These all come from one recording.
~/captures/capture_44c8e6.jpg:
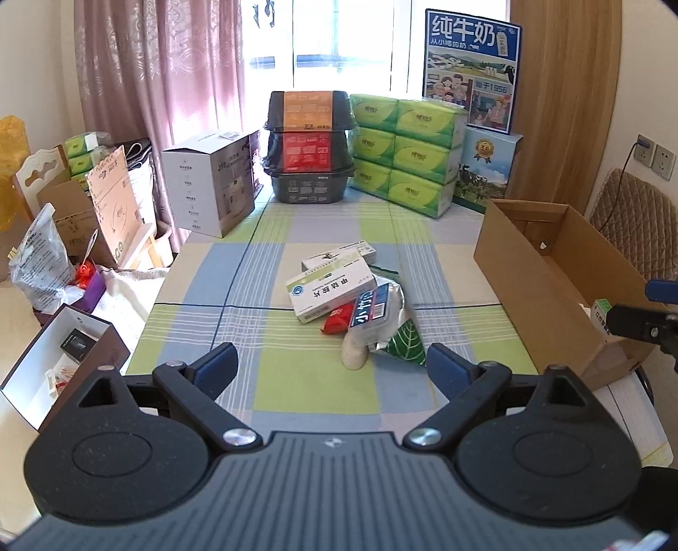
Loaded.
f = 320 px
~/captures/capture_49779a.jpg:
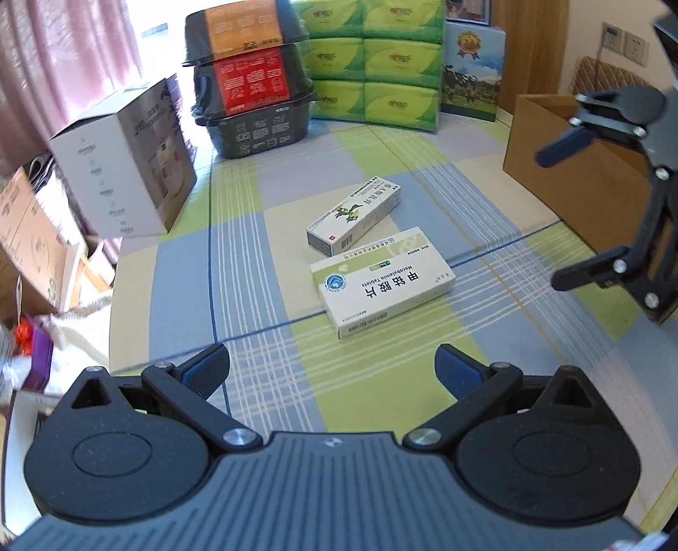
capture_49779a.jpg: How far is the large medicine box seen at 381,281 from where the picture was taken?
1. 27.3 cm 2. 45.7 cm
1. 27.3 cm
